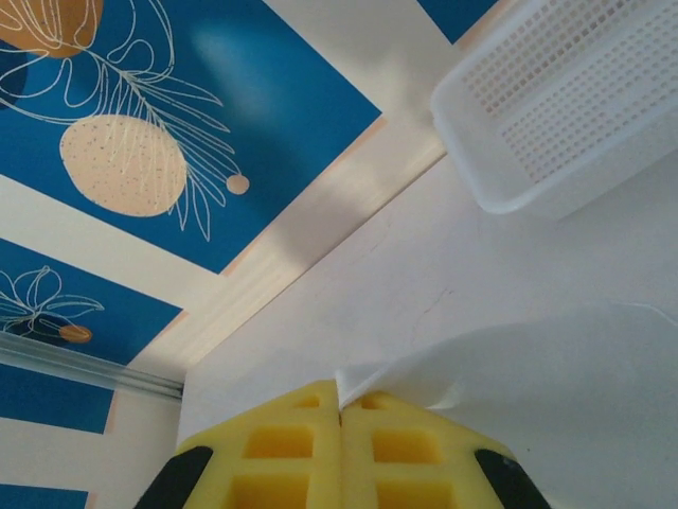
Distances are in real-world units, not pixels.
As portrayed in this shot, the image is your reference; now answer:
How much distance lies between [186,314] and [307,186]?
1.269ft

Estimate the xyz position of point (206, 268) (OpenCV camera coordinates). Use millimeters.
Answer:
(-239, 26, 759)

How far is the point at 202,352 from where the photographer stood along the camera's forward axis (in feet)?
3.074

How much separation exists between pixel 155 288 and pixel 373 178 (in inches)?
17.87

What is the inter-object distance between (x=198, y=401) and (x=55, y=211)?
0.477 m

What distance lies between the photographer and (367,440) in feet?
0.222

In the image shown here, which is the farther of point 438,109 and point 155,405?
point 155,405

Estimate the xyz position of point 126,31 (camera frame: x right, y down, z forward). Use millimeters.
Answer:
(-244, -258, 477)

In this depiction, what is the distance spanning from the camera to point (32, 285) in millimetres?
730

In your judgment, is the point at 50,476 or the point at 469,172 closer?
the point at 469,172

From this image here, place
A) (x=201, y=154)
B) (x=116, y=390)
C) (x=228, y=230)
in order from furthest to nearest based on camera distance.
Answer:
(x=116, y=390) > (x=228, y=230) > (x=201, y=154)

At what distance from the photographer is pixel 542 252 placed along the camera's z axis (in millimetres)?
458

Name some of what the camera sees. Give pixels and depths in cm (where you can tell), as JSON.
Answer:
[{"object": "shirt", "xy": [551, 382]}, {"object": "basket", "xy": [573, 95], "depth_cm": 51.3}]

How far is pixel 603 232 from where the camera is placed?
16.50 inches

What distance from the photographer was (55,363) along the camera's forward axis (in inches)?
33.57

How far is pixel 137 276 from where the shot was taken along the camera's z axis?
2.454 ft

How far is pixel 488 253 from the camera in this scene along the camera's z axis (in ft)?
1.676

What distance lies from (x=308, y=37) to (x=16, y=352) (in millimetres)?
811
